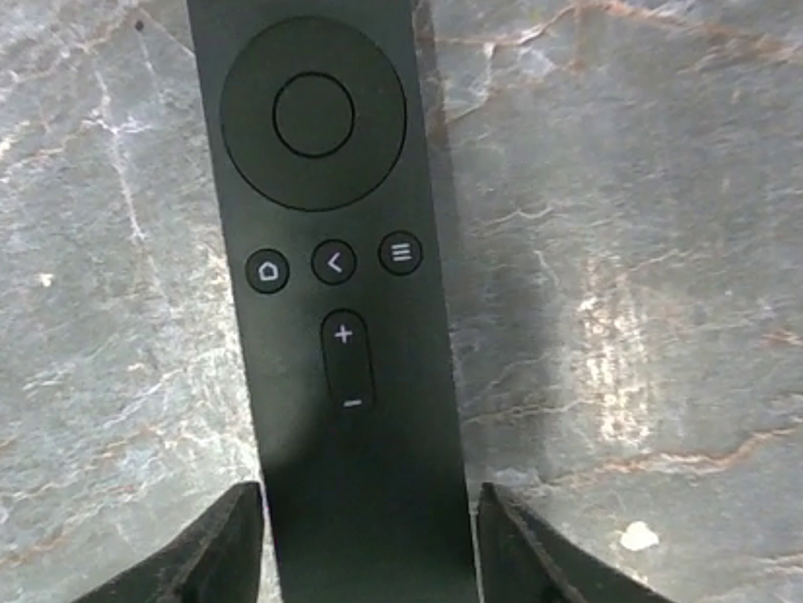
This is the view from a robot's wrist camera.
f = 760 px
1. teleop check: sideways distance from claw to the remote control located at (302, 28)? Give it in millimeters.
10 mm left
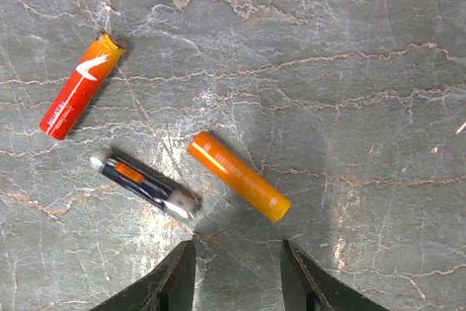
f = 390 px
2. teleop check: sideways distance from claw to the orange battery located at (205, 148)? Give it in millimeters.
11 mm left
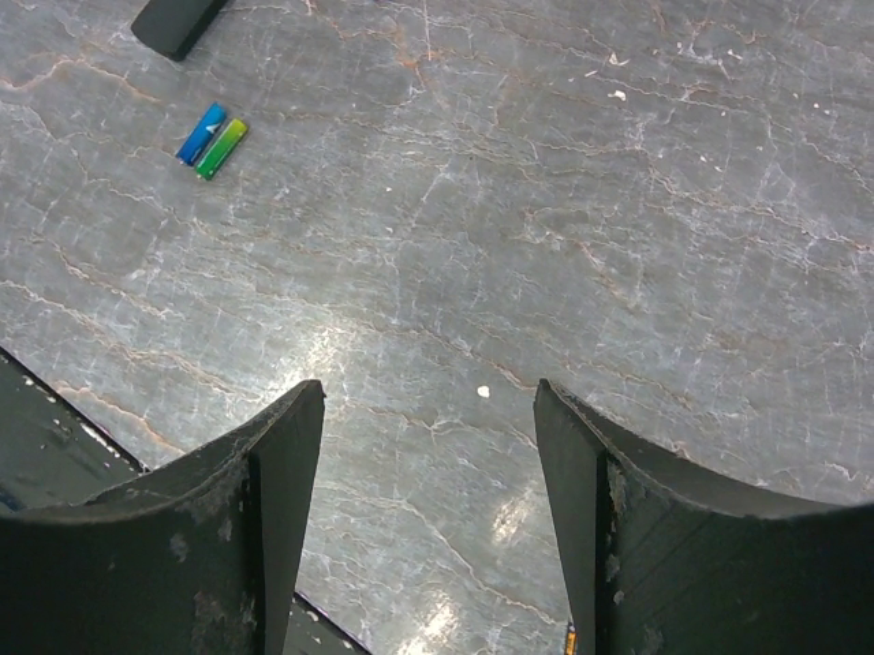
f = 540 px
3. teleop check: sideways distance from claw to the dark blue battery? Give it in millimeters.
146 mm left
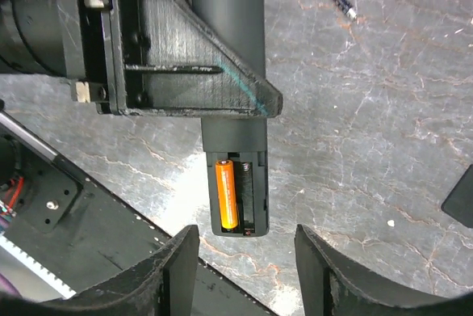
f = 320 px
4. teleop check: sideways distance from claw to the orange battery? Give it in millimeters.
12 mm left
